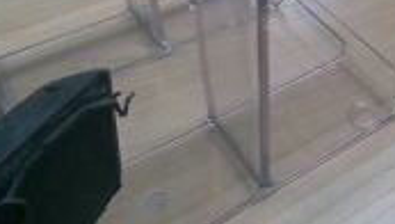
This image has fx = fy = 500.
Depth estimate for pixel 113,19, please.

That's 29.4 cm.

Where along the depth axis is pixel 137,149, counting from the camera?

Looks like 23.5 cm.

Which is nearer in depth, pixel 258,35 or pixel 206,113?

That would be pixel 258,35.

